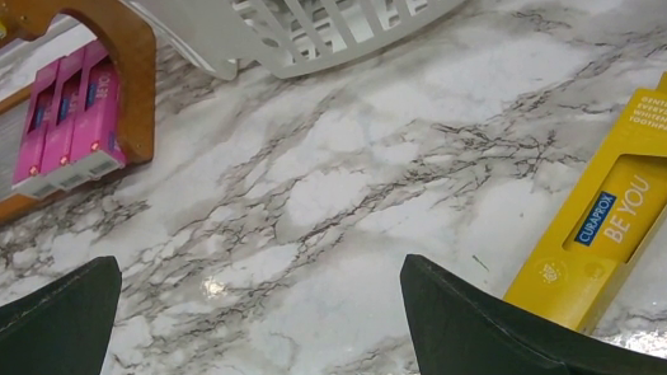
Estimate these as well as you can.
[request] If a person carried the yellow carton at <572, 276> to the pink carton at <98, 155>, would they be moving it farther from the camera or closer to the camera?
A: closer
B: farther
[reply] B
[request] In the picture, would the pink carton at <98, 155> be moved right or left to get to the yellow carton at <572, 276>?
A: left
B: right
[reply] B
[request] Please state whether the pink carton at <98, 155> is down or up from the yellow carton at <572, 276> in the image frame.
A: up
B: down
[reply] A
